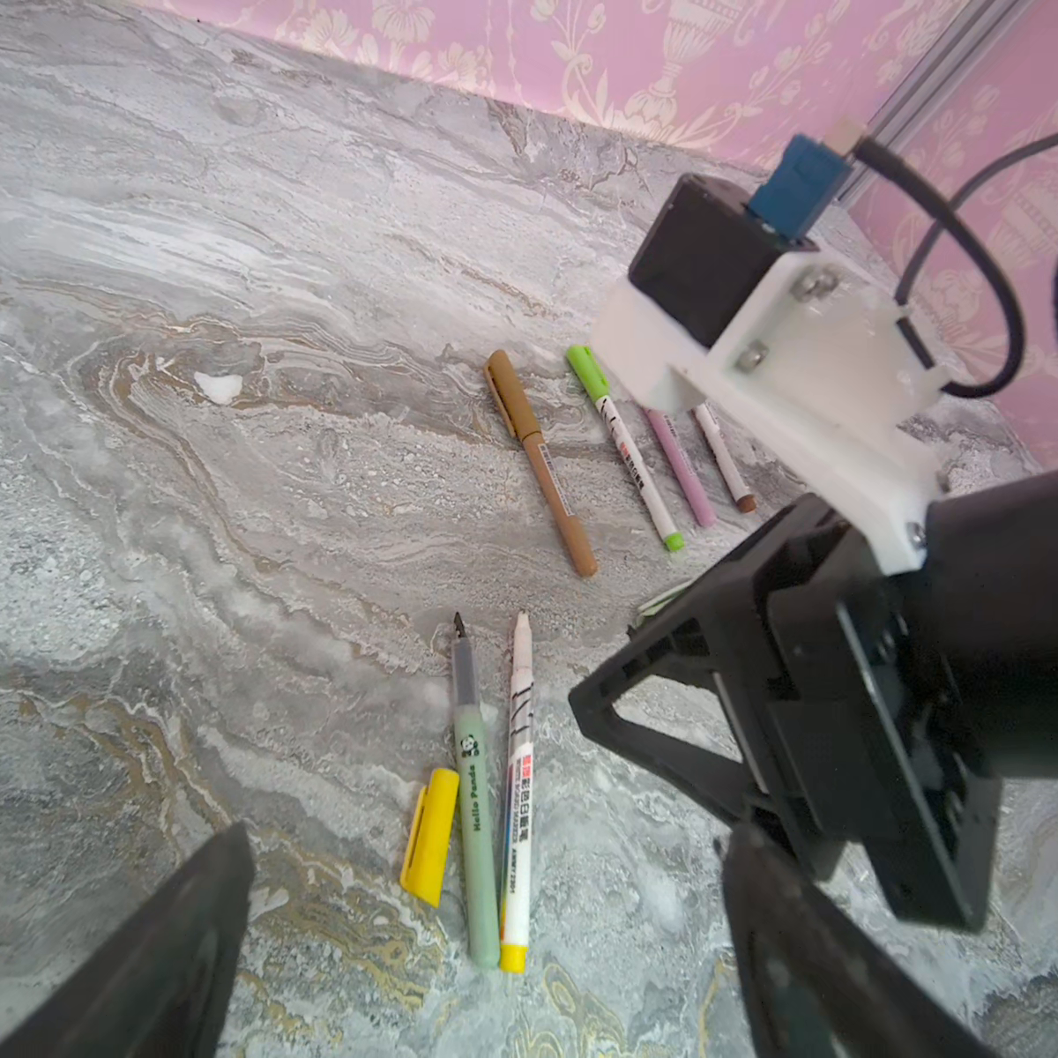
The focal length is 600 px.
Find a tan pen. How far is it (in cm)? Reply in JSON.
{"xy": [502, 380], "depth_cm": 34.5}
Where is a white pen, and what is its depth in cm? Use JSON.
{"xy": [520, 736], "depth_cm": 24.8}
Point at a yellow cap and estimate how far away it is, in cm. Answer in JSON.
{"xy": [432, 821], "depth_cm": 22.0}
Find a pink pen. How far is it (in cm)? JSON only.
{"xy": [684, 465], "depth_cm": 36.9}
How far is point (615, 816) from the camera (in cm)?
25.6
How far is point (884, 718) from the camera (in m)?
0.10
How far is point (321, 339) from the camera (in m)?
0.32
